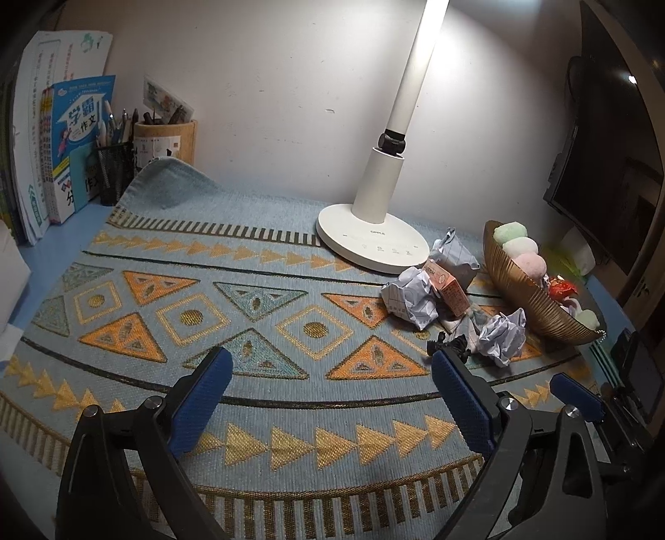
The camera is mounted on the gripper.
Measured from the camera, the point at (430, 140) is 34.9 centimeters away.
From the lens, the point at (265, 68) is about 26.3 centimeters away.
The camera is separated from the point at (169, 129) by 23.1 centimeters.
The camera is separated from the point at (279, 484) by 10.2 centimeters.
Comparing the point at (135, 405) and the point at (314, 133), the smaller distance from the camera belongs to the point at (135, 405).
